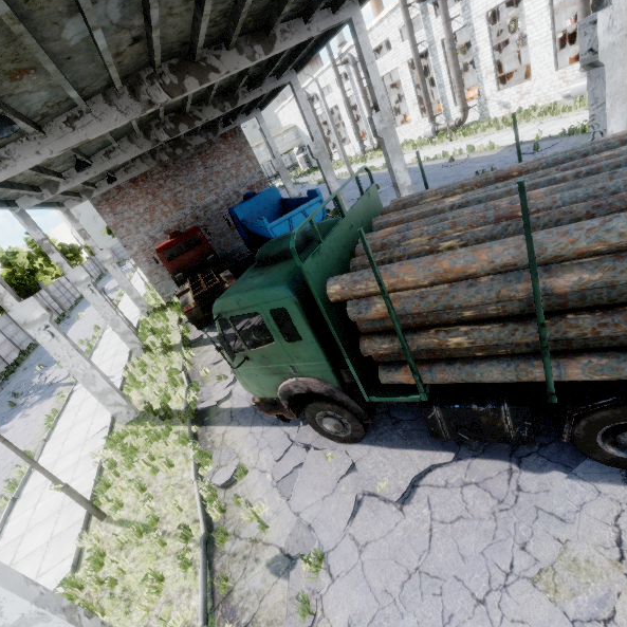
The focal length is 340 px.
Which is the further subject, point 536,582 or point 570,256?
point 536,582

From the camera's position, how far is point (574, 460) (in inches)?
187

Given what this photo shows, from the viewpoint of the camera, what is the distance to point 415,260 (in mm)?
3751

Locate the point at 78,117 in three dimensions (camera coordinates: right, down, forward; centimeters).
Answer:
(-609, -506, 898)

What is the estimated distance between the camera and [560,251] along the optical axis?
2.99m

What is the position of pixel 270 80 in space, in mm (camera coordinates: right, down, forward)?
(-1973, -10583, 15798)

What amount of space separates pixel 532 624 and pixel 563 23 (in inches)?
3200

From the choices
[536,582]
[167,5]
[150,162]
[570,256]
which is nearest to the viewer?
[570,256]

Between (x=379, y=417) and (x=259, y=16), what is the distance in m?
10.7

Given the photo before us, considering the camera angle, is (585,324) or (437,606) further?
(437,606)

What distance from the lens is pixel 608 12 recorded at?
18.8 ft

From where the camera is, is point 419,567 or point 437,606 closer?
point 437,606

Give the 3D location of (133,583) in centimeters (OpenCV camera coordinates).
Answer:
(-334, 503, 616)

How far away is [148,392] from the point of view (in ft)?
42.1

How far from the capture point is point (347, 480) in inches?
238

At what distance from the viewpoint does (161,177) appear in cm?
2188

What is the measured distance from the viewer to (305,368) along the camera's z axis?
5685mm

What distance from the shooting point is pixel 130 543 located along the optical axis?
691 cm

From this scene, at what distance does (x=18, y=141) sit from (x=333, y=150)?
5073cm

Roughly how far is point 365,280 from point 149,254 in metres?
22.3

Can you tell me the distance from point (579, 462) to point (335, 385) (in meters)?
3.64

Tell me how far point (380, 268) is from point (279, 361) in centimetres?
268

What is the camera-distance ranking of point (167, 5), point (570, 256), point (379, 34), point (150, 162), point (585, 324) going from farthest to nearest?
point (379, 34) > point (150, 162) > point (167, 5) > point (585, 324) > point (570, 256)
